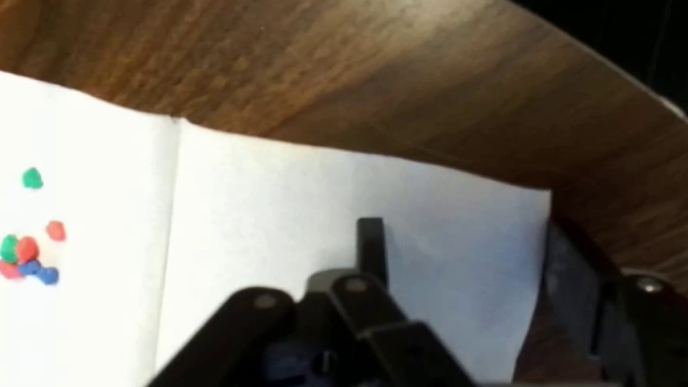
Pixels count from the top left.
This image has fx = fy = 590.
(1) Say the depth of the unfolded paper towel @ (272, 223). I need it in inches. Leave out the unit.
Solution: 7.2
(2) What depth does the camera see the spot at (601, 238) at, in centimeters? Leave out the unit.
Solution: 16.6
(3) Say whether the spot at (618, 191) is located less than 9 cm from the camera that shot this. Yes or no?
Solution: No
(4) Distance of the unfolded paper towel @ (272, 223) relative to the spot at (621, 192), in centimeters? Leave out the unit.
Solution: 10.2
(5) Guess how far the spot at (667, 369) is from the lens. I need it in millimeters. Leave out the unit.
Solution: 90
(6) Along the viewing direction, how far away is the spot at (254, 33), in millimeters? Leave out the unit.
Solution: 172
